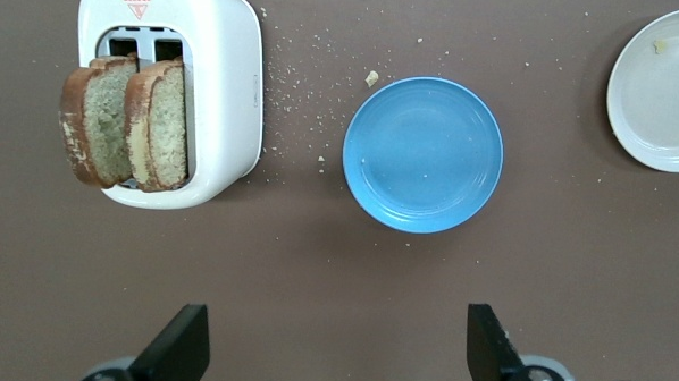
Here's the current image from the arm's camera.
Operator: How far forward of the tool tip is the plate @ x=422, y=145, along the tool axis? Answer in centimeters.
Robot: ~40 centimeters
Operator: Lining up with the bread slice @ x=94, y=91 — what's the left/right and up/down move for the gripper? Answer in centimeters.
Robot: left 20 centimeters / up 9 centimeters
Operator: What's the z-distance of the bread slice @ x=94, y=91 from the camera? Answer in centimeters.
Robot: ~34 centimeters
Operator: How far is the white toaster from where the fingertips are? Answer in centimeters.
Robot: ~34 centimeters
Operator: Looking at the gripper, is the plate @ x=422, y=145 off to its left or its right?
Robot: right
